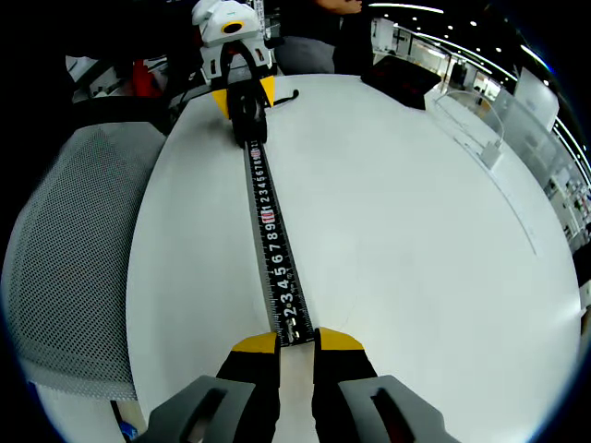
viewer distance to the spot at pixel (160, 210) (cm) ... 18.3
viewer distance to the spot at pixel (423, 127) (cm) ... 26.3
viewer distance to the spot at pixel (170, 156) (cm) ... 23.7
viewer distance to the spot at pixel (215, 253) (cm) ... 15.5
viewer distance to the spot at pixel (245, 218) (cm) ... 17.2
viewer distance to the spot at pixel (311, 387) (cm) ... 10.3
